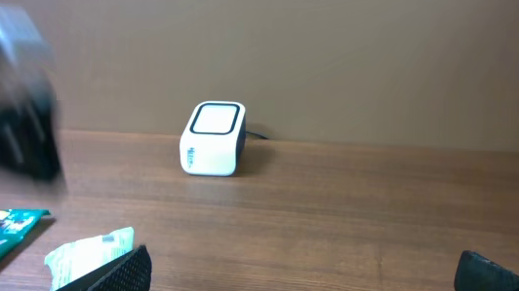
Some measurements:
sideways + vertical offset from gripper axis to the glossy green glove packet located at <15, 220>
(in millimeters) left: 341 mm / down: 158 mm
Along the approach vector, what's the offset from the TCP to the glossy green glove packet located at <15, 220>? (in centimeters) around 22.7 cm
